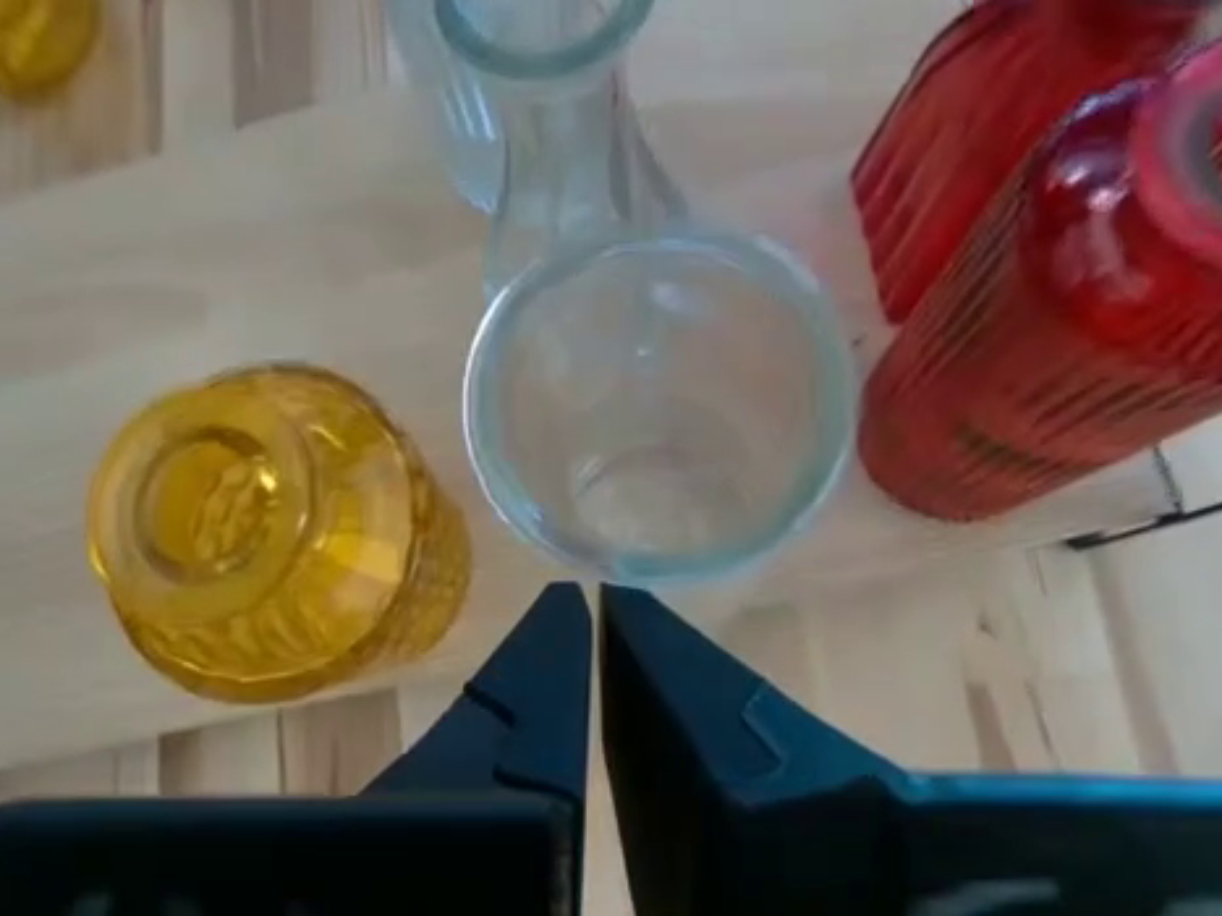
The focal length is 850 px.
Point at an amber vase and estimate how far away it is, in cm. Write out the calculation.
Location: (270, 535)
Edge pixels: (108, 596), (424, 469)
Size in pixels = √((424 − 108)² + (596 − 469)²) = 341 px
Physical size ≈ 6.5 cm
Depth = focal length × physical size ÷ size in pixels = 850 × 6.5 ÷ 341 = 16.2 cm
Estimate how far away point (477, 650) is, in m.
0.252
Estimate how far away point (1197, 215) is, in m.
0.110
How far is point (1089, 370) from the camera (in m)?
0.131
